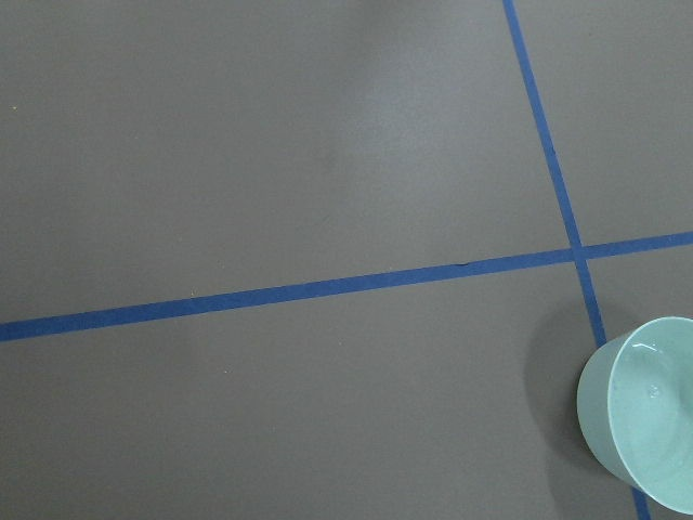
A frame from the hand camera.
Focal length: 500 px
Could you estimate how far pixel 301,401 is from the camera? In centimetres, please. 30.9 centimeters.
what is distance between pixel 505,294 and pixel 679,280
In centimetres, please. 15.3 centimeters.
What's the straight distance from pixel 194,350 over to pixel 502,233? In centimetres, please. 22.8 centimeters.
What's the length of the vector from pixel 301,401 to pixel 49,471? In centimetres, please. 14.2 centimeters.
